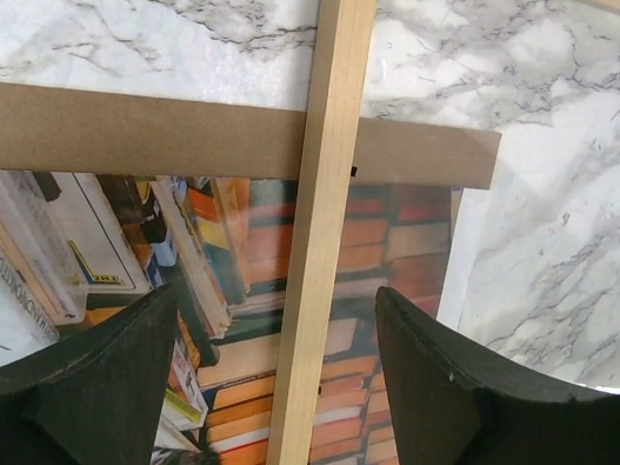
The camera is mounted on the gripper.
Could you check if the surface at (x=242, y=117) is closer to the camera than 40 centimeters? Yes
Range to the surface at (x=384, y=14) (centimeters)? The camera is 19.1 centimeters from the surface at (x=384, y=14).
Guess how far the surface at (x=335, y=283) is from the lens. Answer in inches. Its depth is about 8.5 inches.
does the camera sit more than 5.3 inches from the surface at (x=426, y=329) No
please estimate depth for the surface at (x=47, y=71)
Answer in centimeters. It's roughly 14.6 centimeters from the lens.
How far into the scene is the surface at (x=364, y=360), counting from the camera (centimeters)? I'd say 23.7 centimeters.
